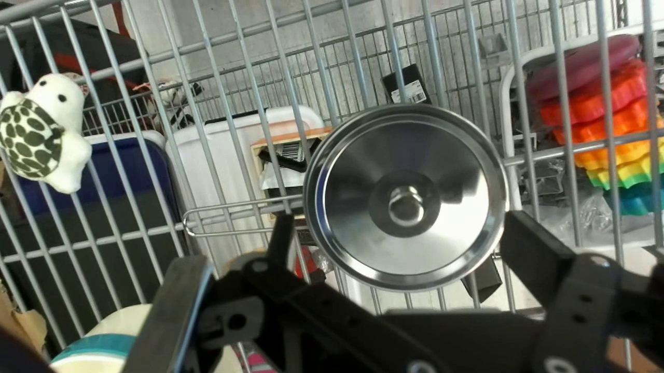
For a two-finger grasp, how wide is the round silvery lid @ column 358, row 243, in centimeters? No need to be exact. 11 centimeters
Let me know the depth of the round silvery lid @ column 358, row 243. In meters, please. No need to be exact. 0.22 meters
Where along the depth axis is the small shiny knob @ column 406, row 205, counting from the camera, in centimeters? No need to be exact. 21 centimeters
